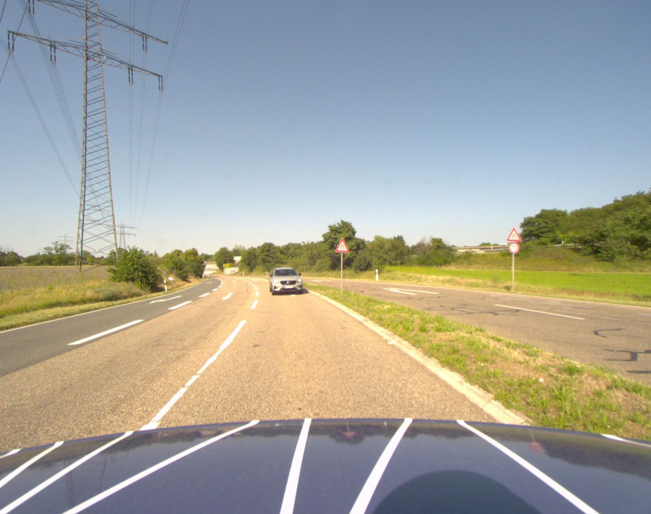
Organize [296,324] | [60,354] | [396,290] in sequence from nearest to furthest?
[60,354]
[296,324]
[396,290]

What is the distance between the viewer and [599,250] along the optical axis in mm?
49018

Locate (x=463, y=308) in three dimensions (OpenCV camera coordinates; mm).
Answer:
(5007, 1890, 11165)

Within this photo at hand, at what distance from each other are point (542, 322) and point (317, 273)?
4722 cm

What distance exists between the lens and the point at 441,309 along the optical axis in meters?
10.8

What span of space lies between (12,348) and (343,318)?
331 inches

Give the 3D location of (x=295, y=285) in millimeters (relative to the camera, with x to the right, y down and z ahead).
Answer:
(-1797, 1668, 16855)

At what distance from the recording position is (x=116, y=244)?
171 feet

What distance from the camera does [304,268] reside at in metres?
60.8

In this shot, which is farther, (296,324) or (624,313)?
(624,313)

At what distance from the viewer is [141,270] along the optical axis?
2529 cm

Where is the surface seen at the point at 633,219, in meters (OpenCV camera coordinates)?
(42.15, -5.09, 43.90)

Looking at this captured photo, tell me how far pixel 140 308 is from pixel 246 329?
8.75 m

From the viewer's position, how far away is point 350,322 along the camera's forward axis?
8839 mm

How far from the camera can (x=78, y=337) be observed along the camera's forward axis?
24.7 feet

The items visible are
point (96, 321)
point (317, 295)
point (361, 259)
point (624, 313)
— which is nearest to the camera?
point (624, 313)

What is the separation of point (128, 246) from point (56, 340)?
2194cm

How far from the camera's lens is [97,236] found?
180 feet

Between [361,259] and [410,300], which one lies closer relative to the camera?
[410,300]

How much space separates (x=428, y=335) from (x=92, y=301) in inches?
720

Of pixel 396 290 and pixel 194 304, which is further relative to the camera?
pixel 396 290

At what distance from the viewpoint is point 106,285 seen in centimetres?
2074

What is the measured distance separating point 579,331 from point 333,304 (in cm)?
760
